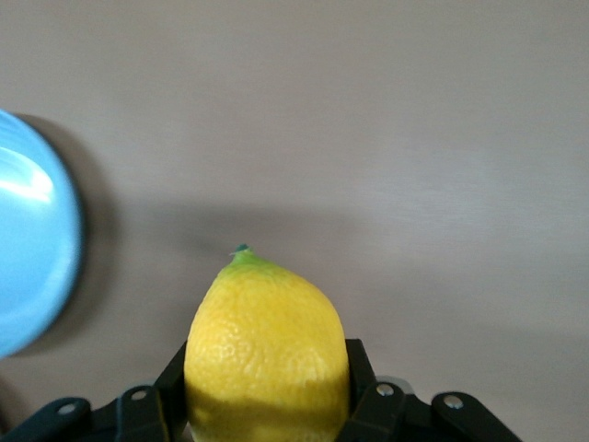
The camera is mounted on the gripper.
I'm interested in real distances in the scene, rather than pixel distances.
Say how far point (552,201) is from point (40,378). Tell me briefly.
Estimated: 41 centimetres.

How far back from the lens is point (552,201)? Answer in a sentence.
It's 24 centimetres away.

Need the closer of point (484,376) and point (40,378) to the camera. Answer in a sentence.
Pretty sure it's point (484,376).

